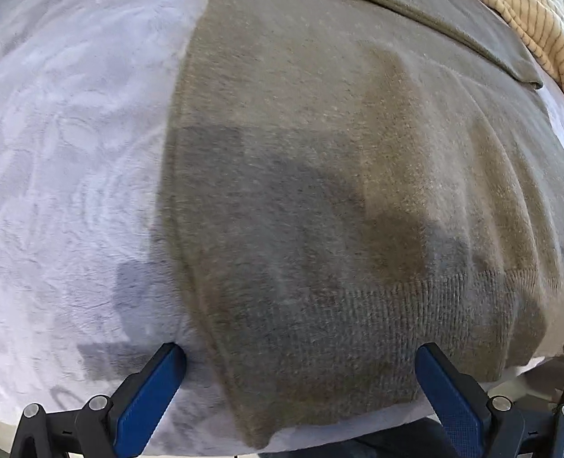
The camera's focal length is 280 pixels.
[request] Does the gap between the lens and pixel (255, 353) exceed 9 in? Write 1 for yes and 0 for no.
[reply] 0
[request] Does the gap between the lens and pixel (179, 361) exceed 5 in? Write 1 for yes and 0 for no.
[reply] 0
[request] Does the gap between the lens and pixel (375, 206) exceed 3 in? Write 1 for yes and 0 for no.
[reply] 1
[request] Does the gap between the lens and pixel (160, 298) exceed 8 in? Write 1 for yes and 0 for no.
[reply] 0
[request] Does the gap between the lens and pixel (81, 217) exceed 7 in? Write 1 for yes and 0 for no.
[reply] 0
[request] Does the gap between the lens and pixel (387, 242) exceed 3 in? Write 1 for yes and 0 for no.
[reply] 1
